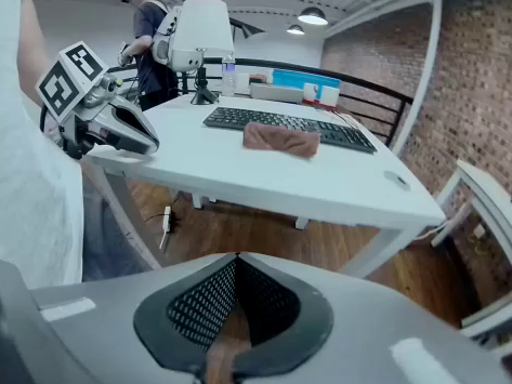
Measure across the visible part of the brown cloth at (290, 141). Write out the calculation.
True span: about 14.4 cm
Endpoints: (243, 133), (317, 146)
Span in pixels = sqrt((317 - 243)^2 + (146 - 133)^2) = 75 px
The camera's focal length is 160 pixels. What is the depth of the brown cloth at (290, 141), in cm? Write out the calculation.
Distance from the camera = focal length * true span / span in pixels = 160 * 14.4 / 75 = 30.7 cm
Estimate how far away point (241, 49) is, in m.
4.494
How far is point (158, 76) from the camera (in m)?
0.869
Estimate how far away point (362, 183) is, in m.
0.241
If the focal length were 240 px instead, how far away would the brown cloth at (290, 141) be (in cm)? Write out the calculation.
Distance from the camera = focal length * true span / span in pixels = 240 * 14.4 / 75 = 46.1 cm
